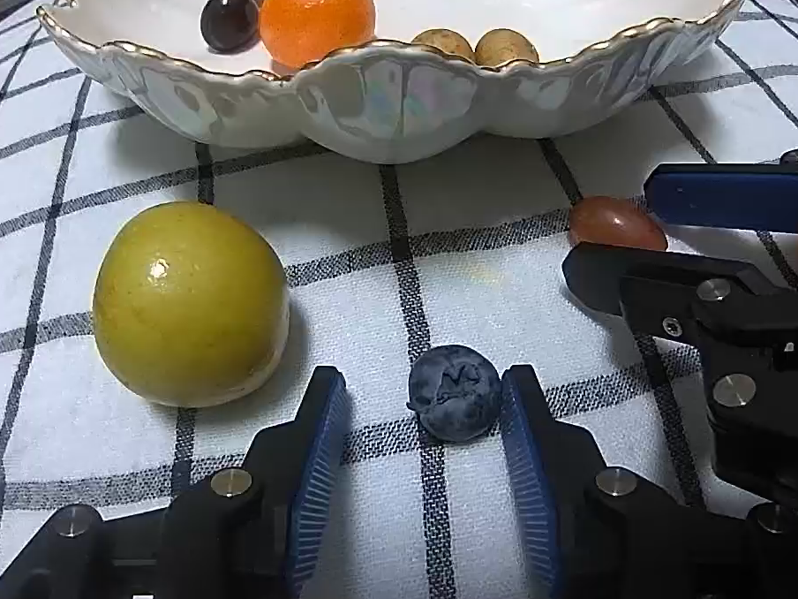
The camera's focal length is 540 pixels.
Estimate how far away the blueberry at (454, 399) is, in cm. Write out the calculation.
Physical size ≈ 2.2 cm
Edges: (454, 344), (454, 442)
Apparent size = 442 − 344 = 98 px
Distance from the camera = focal length × physical size / apparent size = 540 × 2.2 / 98 = 12.1 cm
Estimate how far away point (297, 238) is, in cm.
16.0
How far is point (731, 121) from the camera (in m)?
0.190
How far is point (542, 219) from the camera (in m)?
0.162
